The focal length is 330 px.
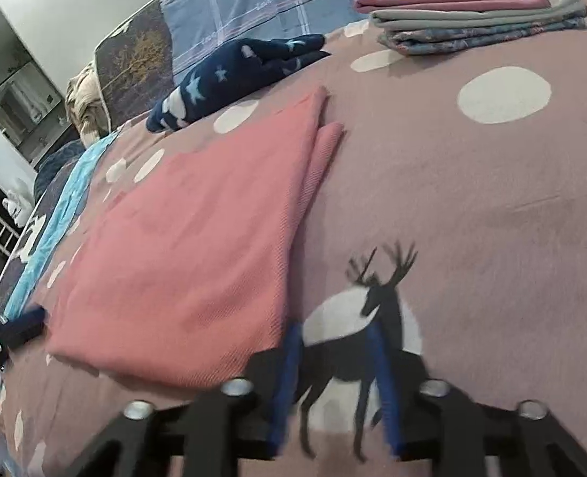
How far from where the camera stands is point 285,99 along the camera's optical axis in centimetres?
35.3

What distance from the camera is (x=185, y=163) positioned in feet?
1.256

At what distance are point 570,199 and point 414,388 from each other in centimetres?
11.5

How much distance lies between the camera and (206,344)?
177mm

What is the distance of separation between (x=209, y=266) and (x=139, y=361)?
0.276 feet

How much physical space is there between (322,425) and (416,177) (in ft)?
0.453

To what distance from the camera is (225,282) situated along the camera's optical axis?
200mm

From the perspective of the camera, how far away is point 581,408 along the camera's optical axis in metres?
0.068

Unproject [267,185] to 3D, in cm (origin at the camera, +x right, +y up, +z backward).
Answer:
(-2.0, 3.9, -24.3)

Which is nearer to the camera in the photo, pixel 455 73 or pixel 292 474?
pixel 292 474

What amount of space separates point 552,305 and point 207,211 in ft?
0.834

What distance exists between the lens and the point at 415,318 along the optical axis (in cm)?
13.1

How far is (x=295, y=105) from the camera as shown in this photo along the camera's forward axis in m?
0.318

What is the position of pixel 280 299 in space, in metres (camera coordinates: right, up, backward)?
(-0.007, -0.031, -0.165)

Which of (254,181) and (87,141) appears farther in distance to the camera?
(87,141)

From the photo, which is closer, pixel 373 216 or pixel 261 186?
pixel 373 216

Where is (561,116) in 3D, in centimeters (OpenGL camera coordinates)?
(15.0, 7.2, -13.1)

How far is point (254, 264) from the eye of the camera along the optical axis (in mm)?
196

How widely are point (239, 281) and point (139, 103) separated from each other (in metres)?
1.297

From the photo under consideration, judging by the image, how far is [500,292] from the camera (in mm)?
113

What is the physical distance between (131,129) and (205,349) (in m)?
0.850

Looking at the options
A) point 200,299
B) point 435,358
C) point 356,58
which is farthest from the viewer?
point 356,58

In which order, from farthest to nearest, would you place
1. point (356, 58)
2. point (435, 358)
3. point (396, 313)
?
point (356, 58) → point (396, 313) → point (435, 358)
